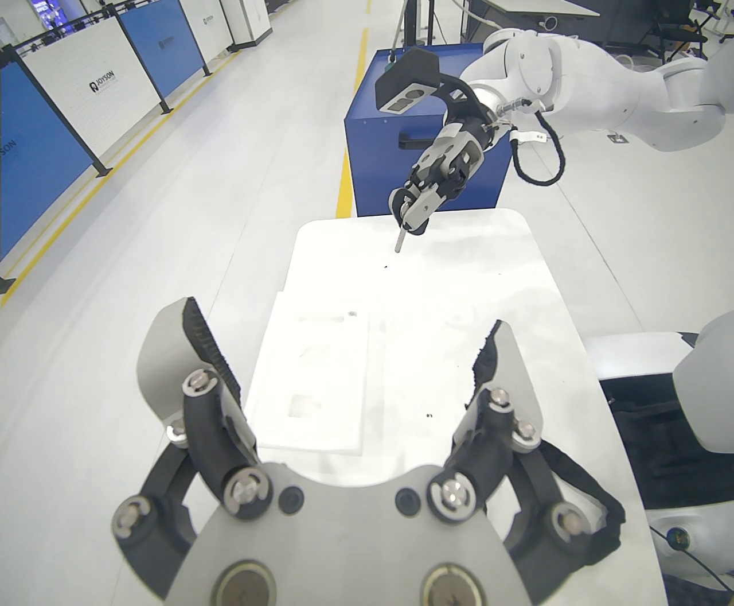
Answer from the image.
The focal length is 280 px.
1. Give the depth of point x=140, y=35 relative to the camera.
2.85m
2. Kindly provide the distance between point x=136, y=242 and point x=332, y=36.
4.92m
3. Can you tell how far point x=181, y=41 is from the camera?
3.48m
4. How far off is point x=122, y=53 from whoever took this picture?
2.67m
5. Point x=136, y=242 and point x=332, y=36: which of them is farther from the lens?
Point x=332, y=36
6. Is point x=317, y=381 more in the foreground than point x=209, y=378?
Nope
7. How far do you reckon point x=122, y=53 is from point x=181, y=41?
1.24m
